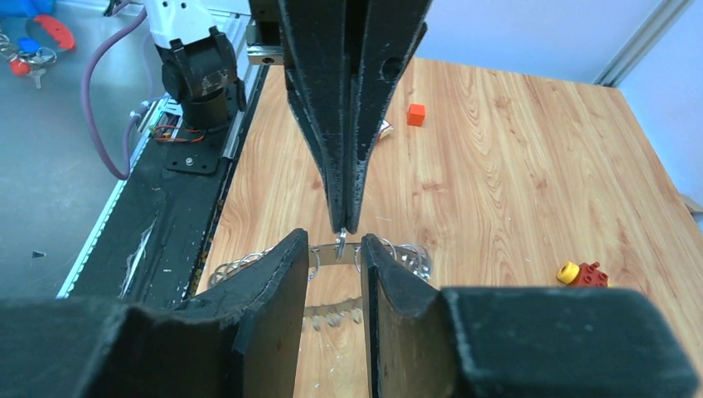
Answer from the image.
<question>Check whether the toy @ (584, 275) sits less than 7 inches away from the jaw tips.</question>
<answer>Nope</answer>
